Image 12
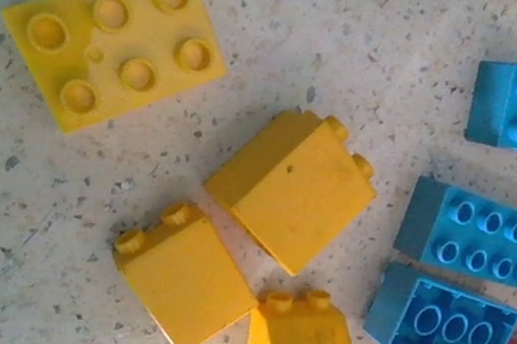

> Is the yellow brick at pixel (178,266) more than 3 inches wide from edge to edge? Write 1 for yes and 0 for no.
0
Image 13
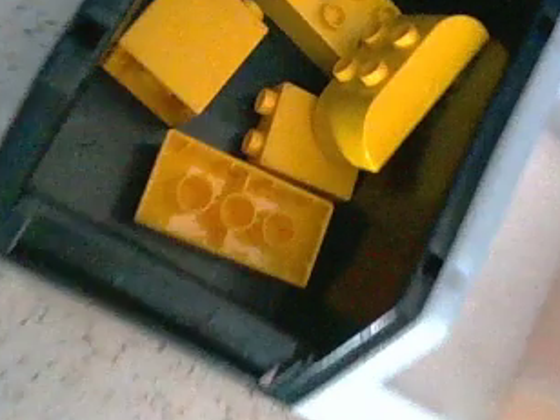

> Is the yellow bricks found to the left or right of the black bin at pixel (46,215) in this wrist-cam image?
right
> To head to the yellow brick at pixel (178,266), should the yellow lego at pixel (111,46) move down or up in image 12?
down
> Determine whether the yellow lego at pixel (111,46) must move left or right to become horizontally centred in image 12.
right
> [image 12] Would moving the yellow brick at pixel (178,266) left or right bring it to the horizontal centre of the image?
right
